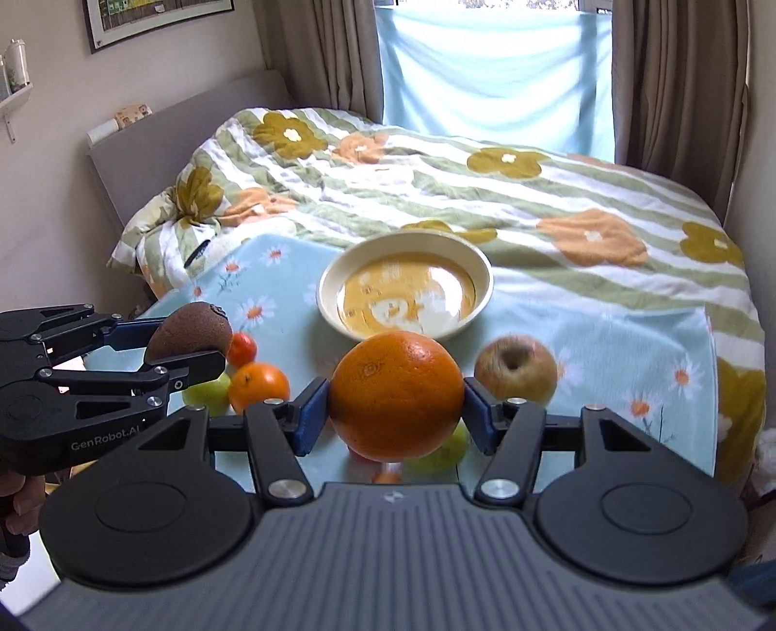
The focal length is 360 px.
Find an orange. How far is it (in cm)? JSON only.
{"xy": [397, 389], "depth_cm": 11.6}
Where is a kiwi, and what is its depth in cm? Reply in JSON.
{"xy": [195, 327], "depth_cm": 17.8}
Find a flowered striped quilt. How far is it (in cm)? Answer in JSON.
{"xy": [572, 231], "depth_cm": 78.2}
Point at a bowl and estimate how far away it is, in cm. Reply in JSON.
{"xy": [435, 244], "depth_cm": 46.0}
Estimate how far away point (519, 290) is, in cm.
66.4
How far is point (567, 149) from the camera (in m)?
1.354
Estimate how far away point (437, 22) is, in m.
1.247
